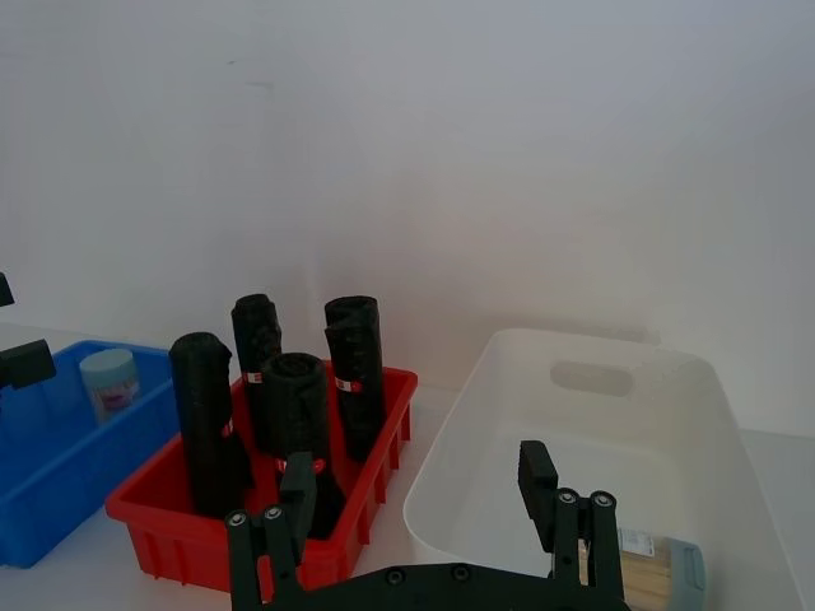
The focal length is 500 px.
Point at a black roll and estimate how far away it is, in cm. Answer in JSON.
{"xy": [352, 317], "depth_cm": 43.1}
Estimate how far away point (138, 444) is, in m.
0.471
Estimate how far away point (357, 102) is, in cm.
53.2
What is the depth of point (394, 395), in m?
0.512
